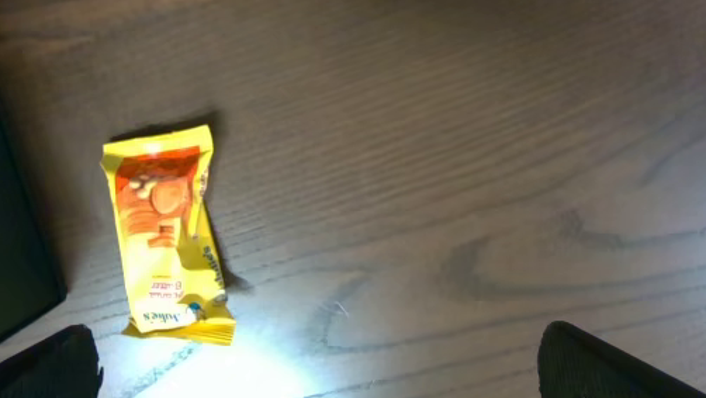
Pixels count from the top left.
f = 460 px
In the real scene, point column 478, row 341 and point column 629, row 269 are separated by 10.4 centimetres, point to point.
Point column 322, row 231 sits 27.4 centimetres from the camera.
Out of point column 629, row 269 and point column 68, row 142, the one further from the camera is point column 629, row 269.
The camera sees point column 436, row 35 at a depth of 27.0 centimetres.
